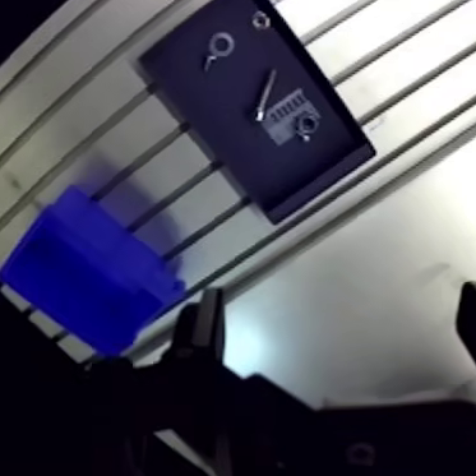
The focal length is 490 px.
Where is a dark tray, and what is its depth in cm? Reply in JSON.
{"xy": [287, 176], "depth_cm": 49.1}
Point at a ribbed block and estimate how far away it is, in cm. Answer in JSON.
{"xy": [295, 121], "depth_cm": 46.5}
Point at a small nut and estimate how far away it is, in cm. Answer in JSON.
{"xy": [262, 21], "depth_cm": 42.0}
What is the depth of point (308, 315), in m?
0.561
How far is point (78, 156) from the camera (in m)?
0.475
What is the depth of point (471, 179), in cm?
49.6
